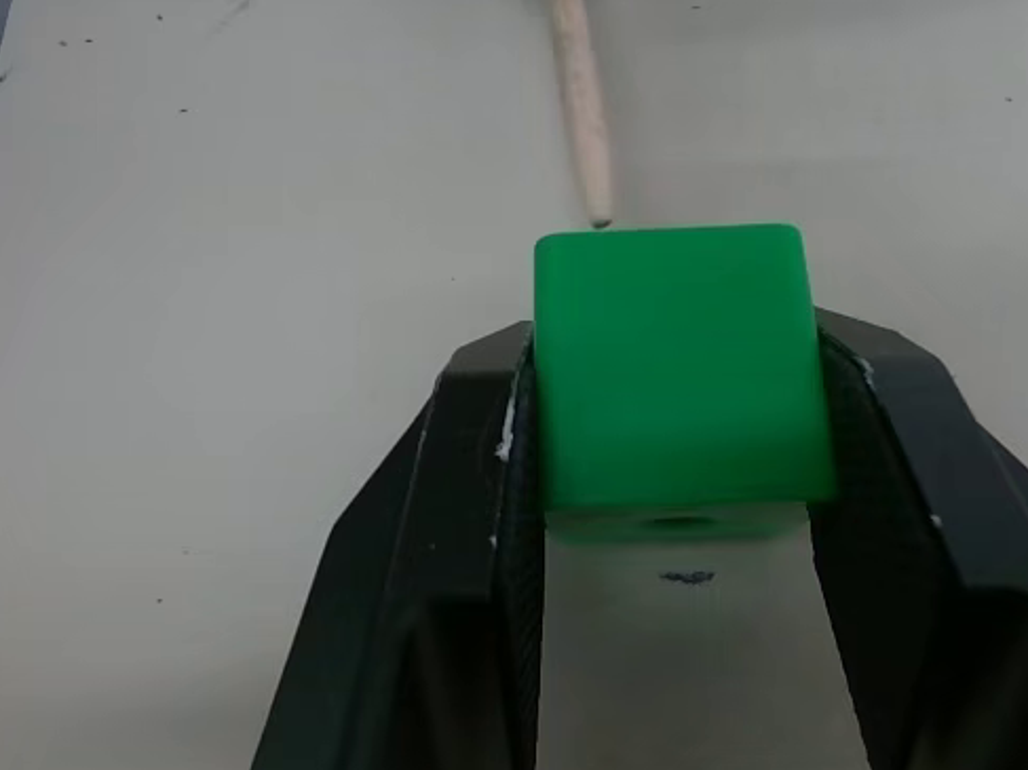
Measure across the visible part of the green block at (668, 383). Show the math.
Actual span ~ 2.6 cm
Edge pixels: (539, 391), (819, 374)
Span in the image = sqrt((819 - 539)**2 + (391 - 374)**2) = 281 px
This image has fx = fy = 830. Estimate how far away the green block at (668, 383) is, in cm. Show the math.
Depth = focal length * actual span / span in the image = 830 * 2.6 / 281 = 7.7 cm
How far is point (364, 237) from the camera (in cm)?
11.1
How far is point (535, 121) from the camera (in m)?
0.12
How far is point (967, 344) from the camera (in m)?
0.10
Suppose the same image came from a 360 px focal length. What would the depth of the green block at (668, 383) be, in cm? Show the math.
Depth = focal length * actual span / span in the image = 360 * 2.6 / 281 = 3.3 cm
